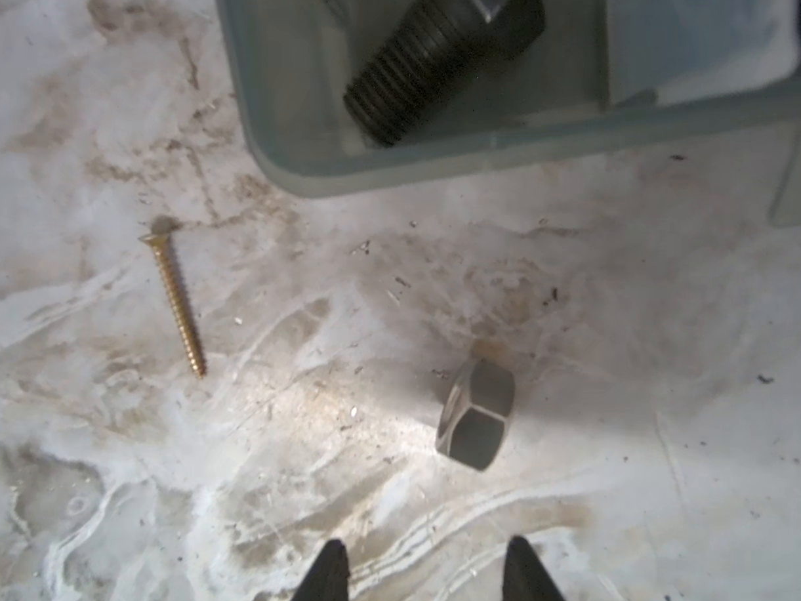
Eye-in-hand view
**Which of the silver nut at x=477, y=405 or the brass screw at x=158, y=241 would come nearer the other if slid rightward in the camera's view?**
The brass screw

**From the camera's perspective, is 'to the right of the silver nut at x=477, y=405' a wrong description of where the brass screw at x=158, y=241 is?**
Yes

